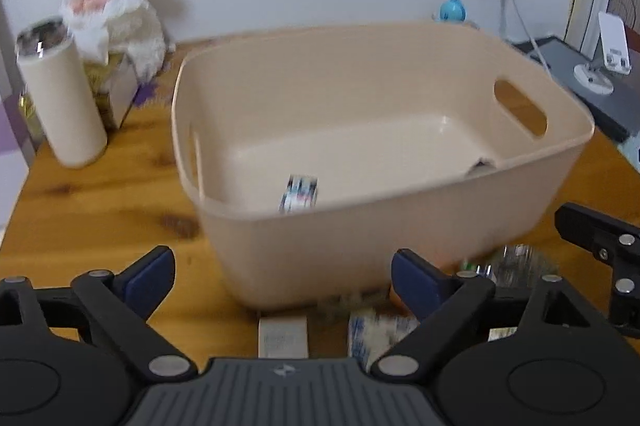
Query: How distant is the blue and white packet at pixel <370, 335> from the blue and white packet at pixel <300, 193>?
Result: That's roughly 130 mm.
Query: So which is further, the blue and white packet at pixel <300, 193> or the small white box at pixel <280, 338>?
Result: Looks like the blue and white packet.
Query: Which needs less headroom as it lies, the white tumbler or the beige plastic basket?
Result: The beige plastic basket is less tall.
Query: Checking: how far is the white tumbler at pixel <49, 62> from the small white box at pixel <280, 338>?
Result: The distance is about 309 mm.
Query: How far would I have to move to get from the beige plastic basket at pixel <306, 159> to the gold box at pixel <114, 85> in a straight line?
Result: My estimate is 246 mm.
